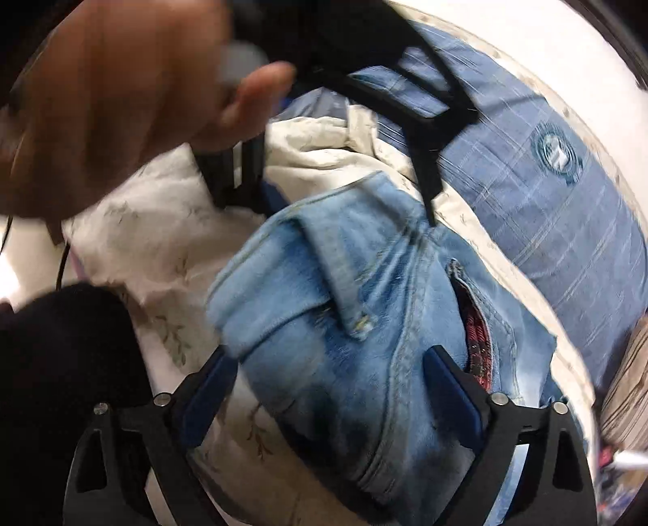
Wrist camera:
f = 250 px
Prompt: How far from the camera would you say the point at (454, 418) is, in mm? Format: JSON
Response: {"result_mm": 69}

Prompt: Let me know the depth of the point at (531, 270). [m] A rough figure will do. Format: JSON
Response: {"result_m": 0.40}

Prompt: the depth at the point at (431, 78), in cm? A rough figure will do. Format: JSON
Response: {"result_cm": 40}

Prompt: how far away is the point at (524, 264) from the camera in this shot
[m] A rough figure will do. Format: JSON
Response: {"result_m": 0.41}

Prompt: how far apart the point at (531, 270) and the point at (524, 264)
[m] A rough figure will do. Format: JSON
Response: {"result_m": 0.02}

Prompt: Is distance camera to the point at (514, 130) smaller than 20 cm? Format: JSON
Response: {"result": false}

